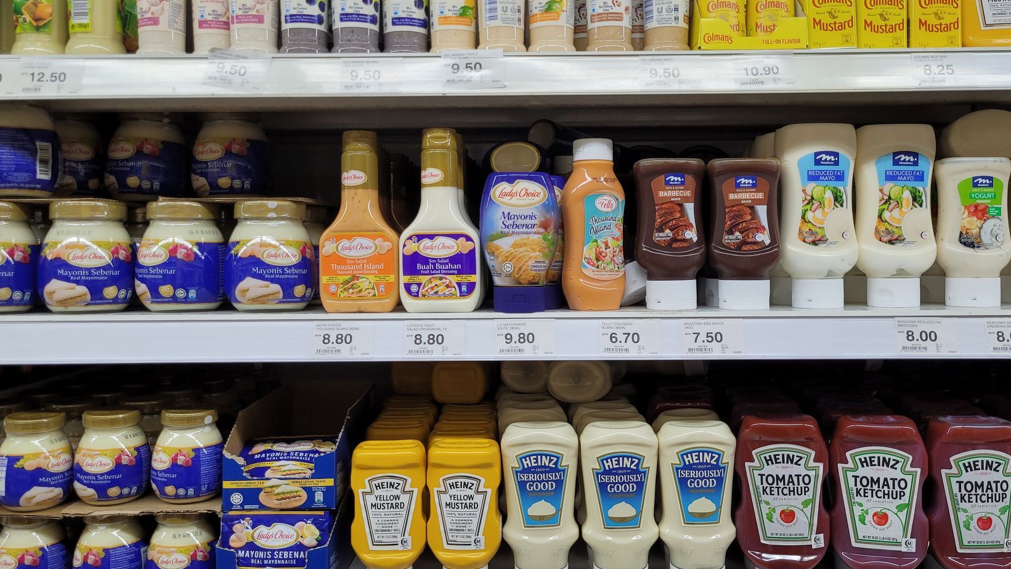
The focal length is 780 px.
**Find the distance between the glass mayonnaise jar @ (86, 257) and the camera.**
818 mm.

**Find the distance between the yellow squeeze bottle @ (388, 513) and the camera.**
811 mm.

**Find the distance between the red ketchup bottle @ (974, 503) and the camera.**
804 mm.

